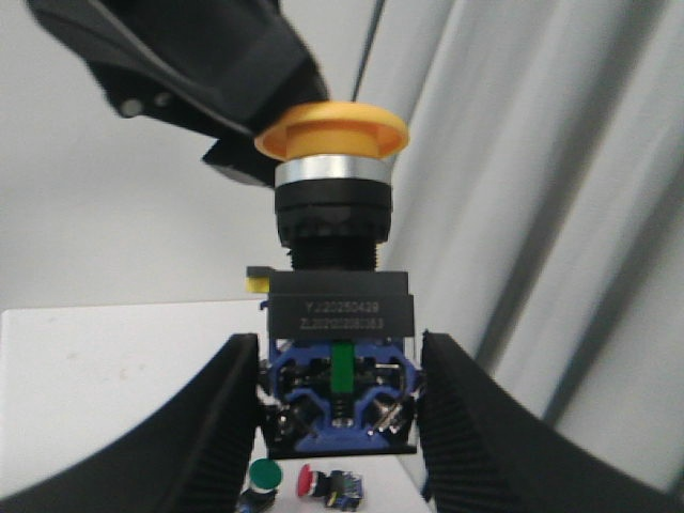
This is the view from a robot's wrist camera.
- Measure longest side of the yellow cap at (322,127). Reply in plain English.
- 3.5 cm.
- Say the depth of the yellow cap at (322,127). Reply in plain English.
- I'd estimate 12.4 cm.
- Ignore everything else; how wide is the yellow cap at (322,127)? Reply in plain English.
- My estimate is 1.2 cm.
